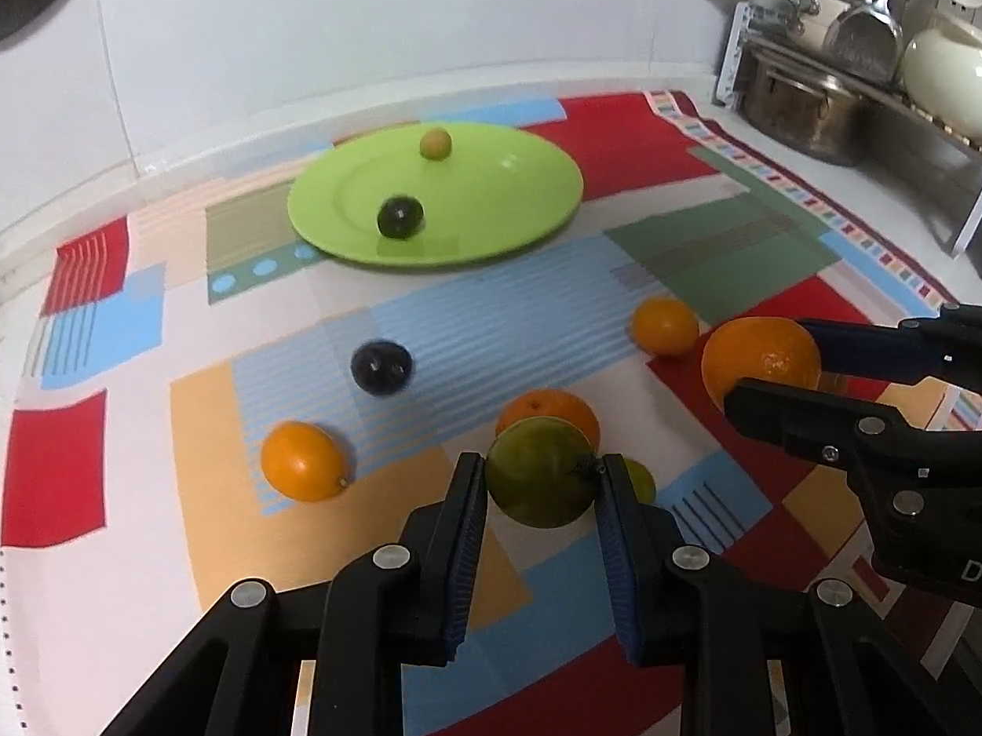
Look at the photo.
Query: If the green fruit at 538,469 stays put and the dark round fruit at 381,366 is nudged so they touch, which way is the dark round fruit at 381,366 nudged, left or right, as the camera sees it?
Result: right
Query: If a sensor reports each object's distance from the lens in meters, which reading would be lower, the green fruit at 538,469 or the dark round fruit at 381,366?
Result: the green fruit
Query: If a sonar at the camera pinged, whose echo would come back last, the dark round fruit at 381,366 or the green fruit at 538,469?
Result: the dark round fruit
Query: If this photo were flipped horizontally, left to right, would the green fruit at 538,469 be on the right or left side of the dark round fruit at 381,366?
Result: left
